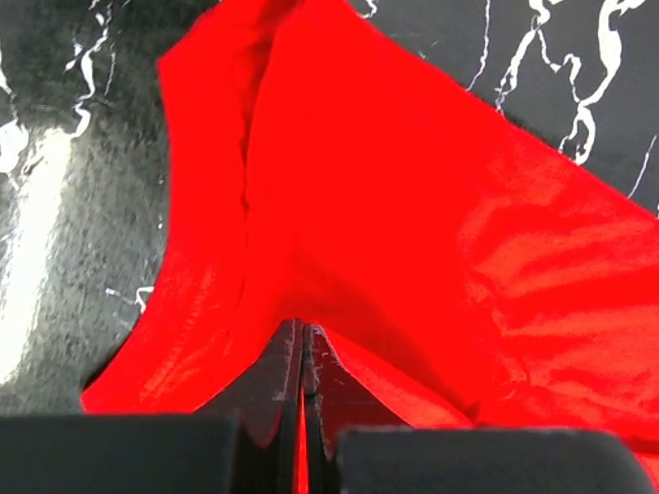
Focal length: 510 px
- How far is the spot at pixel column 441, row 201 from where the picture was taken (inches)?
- 9.5 inches, roughly.
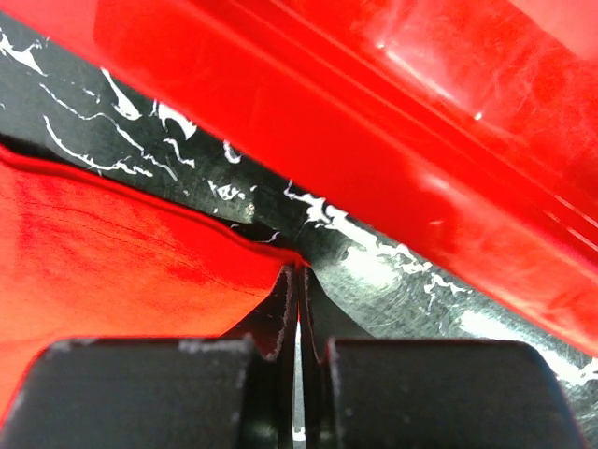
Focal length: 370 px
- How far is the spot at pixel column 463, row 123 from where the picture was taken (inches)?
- 4.8 inches, roughly.
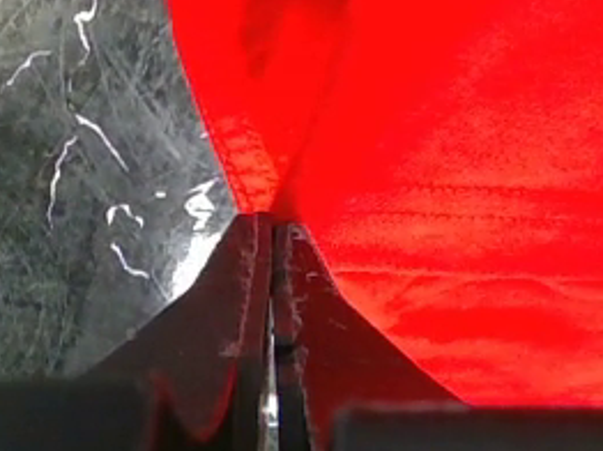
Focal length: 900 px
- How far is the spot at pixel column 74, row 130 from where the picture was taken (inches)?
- 7.2 inches, roughly.
